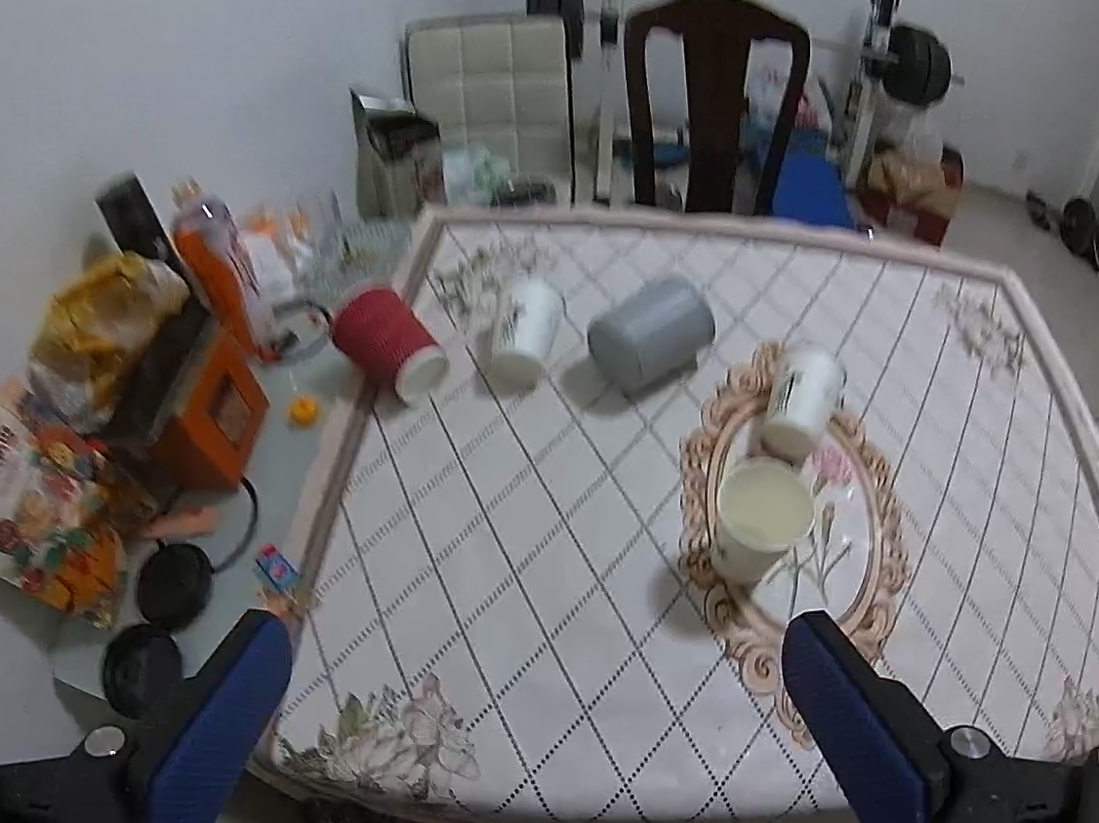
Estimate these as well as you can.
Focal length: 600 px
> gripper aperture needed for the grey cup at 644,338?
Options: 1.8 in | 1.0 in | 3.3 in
3.3 in
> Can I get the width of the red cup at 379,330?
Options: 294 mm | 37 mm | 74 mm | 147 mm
74 mm
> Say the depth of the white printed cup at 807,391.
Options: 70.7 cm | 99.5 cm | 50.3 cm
50.3 cm
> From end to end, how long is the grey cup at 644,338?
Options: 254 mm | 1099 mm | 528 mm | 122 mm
122 mm
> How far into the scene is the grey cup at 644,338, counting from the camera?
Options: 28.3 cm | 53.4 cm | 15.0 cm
53.4 cm
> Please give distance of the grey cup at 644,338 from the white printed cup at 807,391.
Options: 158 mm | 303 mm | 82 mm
158 mm
